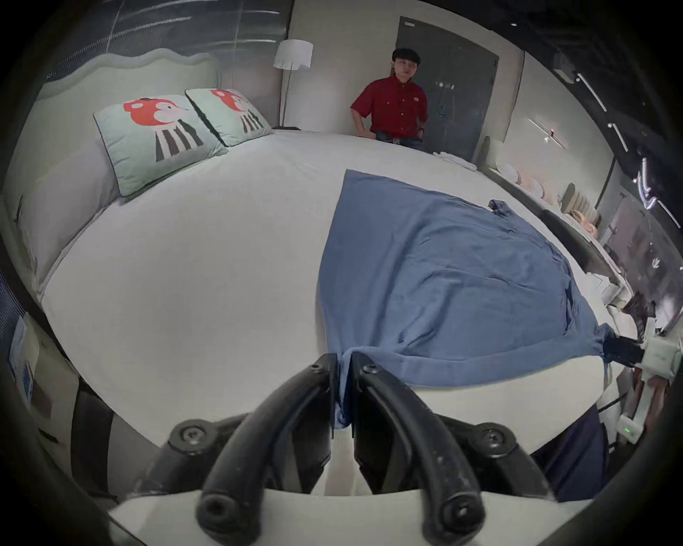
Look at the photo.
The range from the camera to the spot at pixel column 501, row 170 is 1965 millimeters.
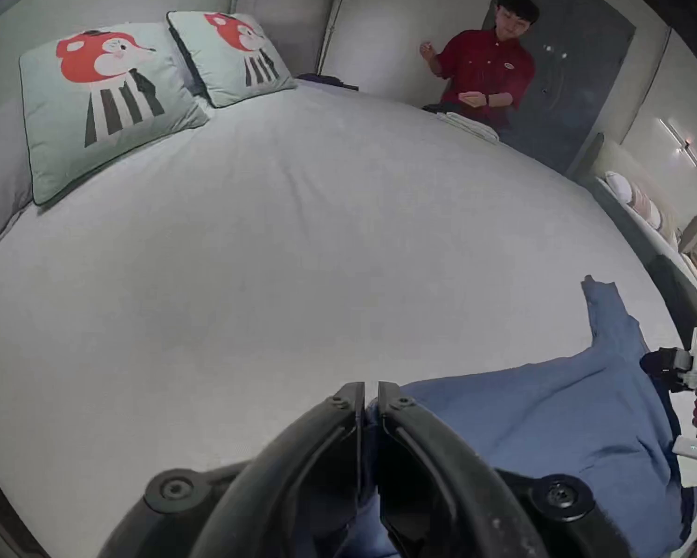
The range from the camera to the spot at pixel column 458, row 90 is 1047 millimeters.
